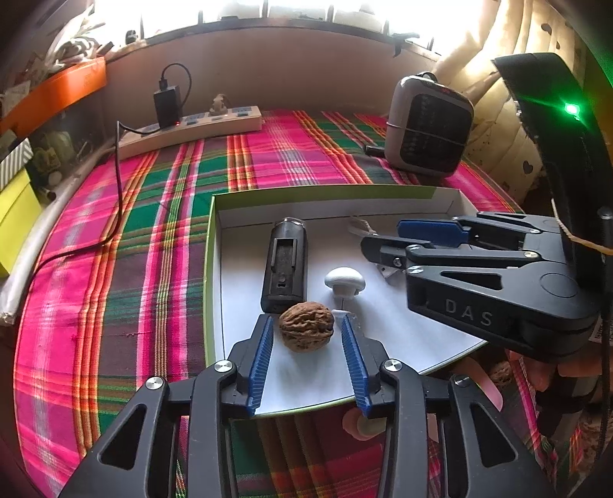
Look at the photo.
The distance between the camera and the surface at [121, 321] comes out to 0.127 metres.
A string stretched from the surface at [279, 199] to the surface at [295, 389] would measure 0.133 metres.
Between the surface at [296, 287] and the surface at [121, 321], the distance is 0.131 metres.
The surface at [304, 83] lies at roughly 0.408 metres from the camera.
From where the picture was taken, the surface at [295, 389] is about 0.117 metres away.
